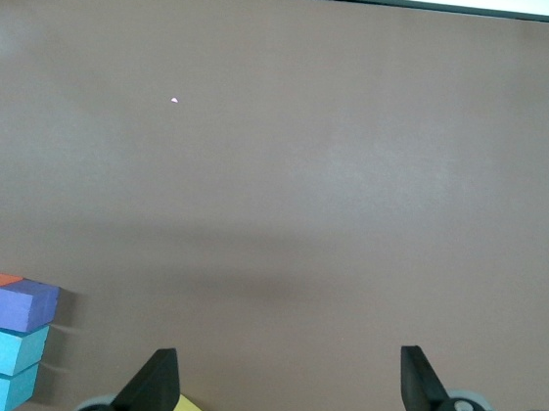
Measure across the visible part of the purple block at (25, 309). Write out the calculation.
Actual size ≈ 7.9 cm
Endpoints: (22, 331), (31, 281)
Size in pixels = √((31 − 22)² + (331 − 281)²) = 51 px
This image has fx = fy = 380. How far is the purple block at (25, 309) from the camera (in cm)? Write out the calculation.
Distance = focal length × actual size ÷ size in pixels = 380 × 7.9 ÷ 51 = 58.9 cm
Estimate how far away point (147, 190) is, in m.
0.620
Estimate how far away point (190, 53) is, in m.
0.611
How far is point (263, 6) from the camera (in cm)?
60.7
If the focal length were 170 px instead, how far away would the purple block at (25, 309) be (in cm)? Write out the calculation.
Distance = focal length × actual size ÷ size in pixels = 170 × 7.9 ÷ 51 = 26.3 cm
